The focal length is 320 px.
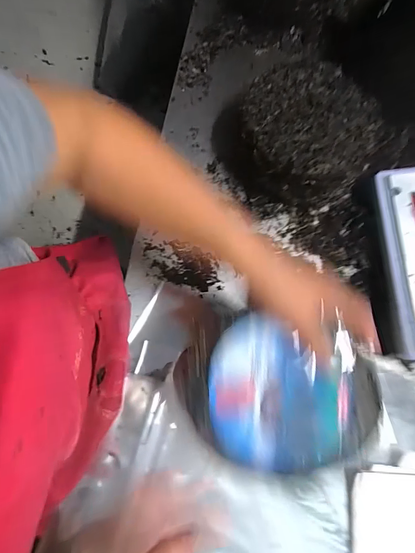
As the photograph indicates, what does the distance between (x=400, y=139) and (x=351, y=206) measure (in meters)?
0.171

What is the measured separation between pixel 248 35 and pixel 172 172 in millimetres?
516

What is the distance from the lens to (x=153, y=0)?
0.949 metres

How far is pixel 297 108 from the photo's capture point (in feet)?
1.627

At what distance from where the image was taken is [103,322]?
44.4 cm

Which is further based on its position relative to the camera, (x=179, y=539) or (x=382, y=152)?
(x=382, y=152)

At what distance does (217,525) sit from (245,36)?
2.792 feet

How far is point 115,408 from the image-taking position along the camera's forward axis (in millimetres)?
417

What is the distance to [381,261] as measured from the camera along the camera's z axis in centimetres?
52.4

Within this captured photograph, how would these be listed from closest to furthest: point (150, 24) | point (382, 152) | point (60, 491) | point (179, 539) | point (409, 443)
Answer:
point (179, 539)
point (60, 491)
point (409, 443)
point (382, 152)
point (150, 24)

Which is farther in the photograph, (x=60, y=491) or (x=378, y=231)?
(x=378, y=231)

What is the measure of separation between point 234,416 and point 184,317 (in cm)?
16.9

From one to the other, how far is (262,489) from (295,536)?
0.063 meters

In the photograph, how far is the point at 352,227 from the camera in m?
0.552

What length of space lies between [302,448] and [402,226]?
350mm

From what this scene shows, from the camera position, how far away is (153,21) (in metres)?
0.971

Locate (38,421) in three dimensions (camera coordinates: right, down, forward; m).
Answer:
(-0.119, 0.100, 0.225)

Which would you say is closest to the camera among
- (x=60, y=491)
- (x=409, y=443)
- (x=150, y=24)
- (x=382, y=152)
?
(x=60, y=491)

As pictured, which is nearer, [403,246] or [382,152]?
[403,246]

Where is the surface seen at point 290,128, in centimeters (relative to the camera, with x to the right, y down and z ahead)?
(12.2, -22.4, 48.3)

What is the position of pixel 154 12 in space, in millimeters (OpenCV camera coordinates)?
(-172, -854, 953)

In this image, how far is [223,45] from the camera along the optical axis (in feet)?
2.004

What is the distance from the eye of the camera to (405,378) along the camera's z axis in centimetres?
52.3
